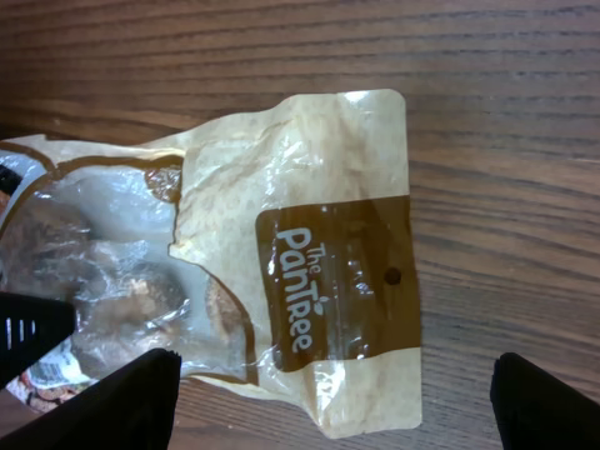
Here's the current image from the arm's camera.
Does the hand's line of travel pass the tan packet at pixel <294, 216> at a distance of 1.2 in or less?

Yes.

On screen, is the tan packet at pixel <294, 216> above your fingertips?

Yes.

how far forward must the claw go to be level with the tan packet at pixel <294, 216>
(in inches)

2.9

